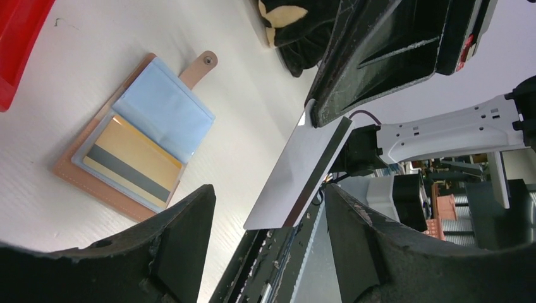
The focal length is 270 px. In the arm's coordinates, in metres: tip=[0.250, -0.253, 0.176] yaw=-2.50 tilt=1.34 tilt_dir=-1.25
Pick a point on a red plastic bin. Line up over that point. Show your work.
Red plastic bin: pixel (19, 36)
Going straight down, the gripper lands at: (122, 205)
Gap right in the picture ≈ -0.097 m
Gap up in the picture ≈ 0.100 m
Picture right, in the arm's axes = (cos(yaw), sin(yaw)) = (cos(-2.50), sin(-2.50)) = (-0.801, -0.598)
Picture up, in the arm's axes = (-sin(yaw), cos(yaw)) = (0.598, -0.801)
Move = gap right · picture right + gap up · picture up = -0.097 · (-0.801, -0.598) + 0.100 · (0.598, -0.801) = (0.137, -0.022) m
Goal = tip + move = (0.250, -0.253) + (0.137, -0.022) = (0.387, -0.275) m
Length of the move = √(0.137² + (-0.022)²) = 0.139 m
Already lined up (within 0.02 m)? 0.139 ≥ 0.02, so no
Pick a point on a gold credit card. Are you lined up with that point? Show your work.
Gold credit card: pixel (125, 156)
Going straight down, the gripper lands at: (122, 205)
Gap right in the picture ≈ -0.005 m
Gap up in the picture ≈ 0.045 m
Picture right, in the arm's axes = (cos(yaw), sin(yaw)) = (cos(-2.50), sin(-2.50)) = (-0.801, -0.598)
Picture up, in the arm's axes = (-sin(yaw), cos(yaw)) = (0.598, -0.801)
Move = gap right · picture right + gap up · picture up = -0.005 · (-0.801, -0.598) + 0.045 · (0.598, -0.801) = (0.031, -0.033) m
Goal = tip + move = (0.250, -0.253) + (0.031, -0.033) = (0.281, -0.286) m
Length of the move = √(0.031² + (-0.033)²) = 0.045 m
Lined up (within 0.02 m)? 0.045 ≥ 0.02, so no
